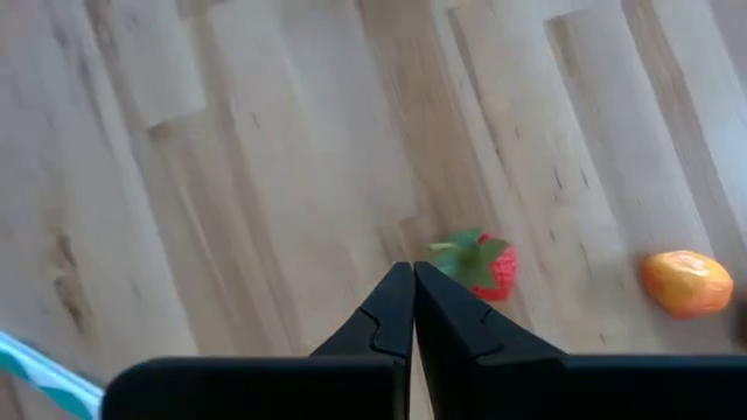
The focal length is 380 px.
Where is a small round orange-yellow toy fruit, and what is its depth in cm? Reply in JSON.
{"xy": [689, 281], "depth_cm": 17.0}
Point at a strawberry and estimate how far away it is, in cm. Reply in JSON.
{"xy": [475, 257], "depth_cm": 18.9}
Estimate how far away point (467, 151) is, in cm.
19.4
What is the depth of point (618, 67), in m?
0.20
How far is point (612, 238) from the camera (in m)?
0.19
